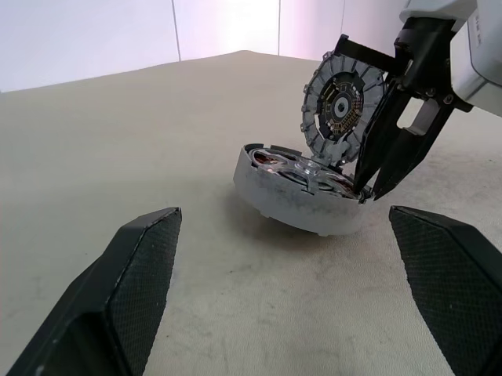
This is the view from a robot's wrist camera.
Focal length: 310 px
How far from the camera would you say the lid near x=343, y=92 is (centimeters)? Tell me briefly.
From where the picture was taken, the lid near x=343, y=92 is about 20.9 centimeters away.

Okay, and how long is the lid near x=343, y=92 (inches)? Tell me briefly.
Tip to tip, the lid near x=343, y=92 measures about 3.0 inches.

